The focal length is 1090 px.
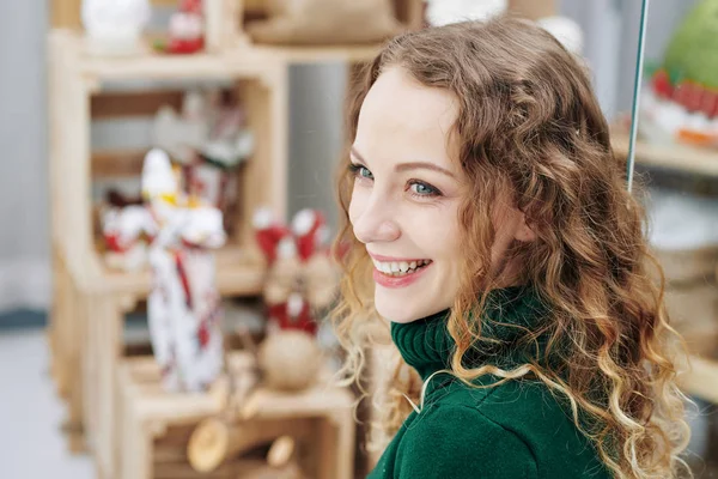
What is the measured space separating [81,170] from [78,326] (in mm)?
579

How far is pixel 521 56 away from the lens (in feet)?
2.70

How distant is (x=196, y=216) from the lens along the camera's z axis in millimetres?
1919

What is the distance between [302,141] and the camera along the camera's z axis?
2.65 metres

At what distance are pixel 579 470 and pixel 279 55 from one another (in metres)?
1.51

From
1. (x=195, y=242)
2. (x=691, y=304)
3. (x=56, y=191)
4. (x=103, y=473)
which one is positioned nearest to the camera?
(x=691, y=304)

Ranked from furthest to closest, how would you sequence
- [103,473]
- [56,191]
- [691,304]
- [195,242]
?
[56,191], [103,473], [195,242], [691,304]

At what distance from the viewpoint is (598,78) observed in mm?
1898

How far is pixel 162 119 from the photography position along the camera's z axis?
235 cm

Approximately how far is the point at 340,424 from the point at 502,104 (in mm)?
1292

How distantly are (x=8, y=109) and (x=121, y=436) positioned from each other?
1.31 metres

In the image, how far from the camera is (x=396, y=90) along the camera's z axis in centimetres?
83

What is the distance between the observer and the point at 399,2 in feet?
8.20

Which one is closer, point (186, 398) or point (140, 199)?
point (186, 398)

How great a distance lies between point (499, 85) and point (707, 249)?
856mm

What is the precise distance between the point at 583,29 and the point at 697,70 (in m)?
0.54

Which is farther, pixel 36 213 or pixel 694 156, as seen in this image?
pixel 36 213

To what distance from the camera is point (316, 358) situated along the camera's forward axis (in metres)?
1.98

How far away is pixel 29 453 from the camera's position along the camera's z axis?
8.23 feet

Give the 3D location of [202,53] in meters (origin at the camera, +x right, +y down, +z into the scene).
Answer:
(-0.32, -0.38, 2.21)

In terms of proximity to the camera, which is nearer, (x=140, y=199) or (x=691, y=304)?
(x=691, y=304)

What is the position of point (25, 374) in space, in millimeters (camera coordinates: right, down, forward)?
(-902, 364, 2961)

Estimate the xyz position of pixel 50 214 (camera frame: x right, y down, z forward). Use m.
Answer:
(-0.90, -0.07, 3.18)
